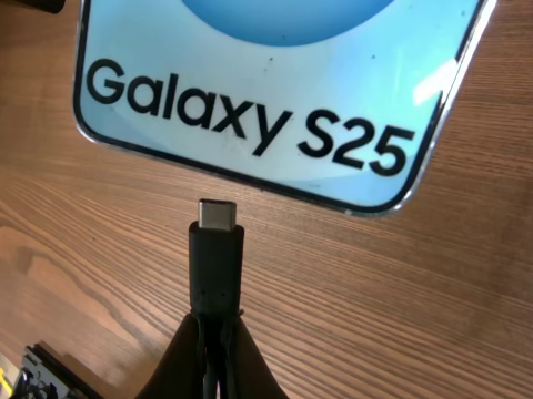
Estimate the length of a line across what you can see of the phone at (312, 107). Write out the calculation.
True size ≈ 7.0 cm
Edges: (73, 107), (449, 107)
Apparent size = 449 − 73 = 376 px
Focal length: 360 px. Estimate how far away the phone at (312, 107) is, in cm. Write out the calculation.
Depth = focal length × true size ÷ apparent size = 360 × 7.0 ÷ 376 = 6.7 cm
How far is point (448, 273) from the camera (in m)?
0.267
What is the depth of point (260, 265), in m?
0.351
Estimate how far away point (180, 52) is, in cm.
6.7
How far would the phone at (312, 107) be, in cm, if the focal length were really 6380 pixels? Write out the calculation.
Depth = focal length × true size ÷ apparent size = 6380 × 7.0 ÷ 376 = 118.8 cm
